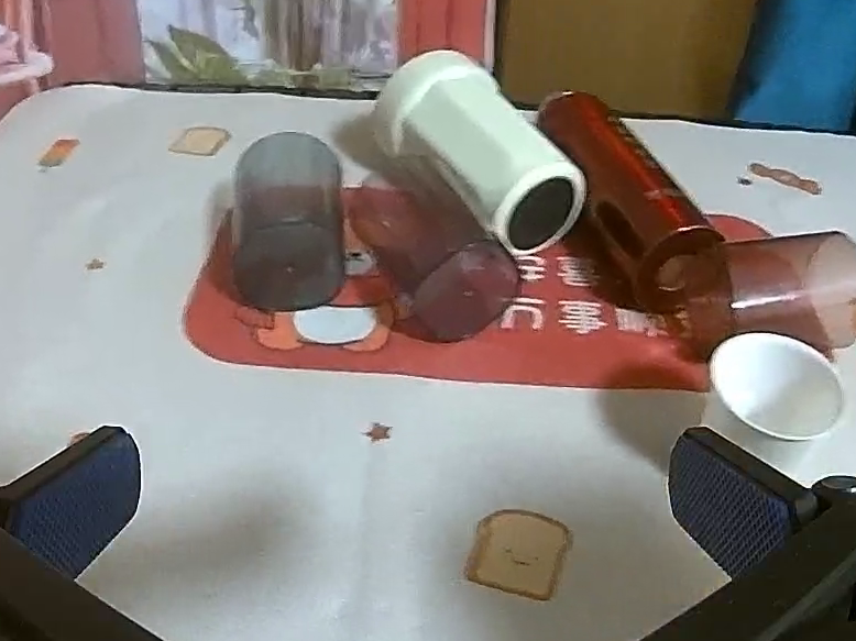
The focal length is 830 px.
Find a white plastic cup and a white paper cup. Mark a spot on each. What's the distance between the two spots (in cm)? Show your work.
White plastic cup: pixel (442, 108), depth ≈ 51.0 cm
White paper cup: pixel (778, 386), depth ≈ 34.7 cm
Difference across the image ≈ 21.0 cm
Depth difference = 51.0 - 34.7 = 16.3 cm
Total distance = √(difference across the image² + depth difference²) = √(21.0² + 16.3²) = 26.6 cm
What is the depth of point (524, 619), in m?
0.30
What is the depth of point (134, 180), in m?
0.56
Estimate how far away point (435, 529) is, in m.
0.34
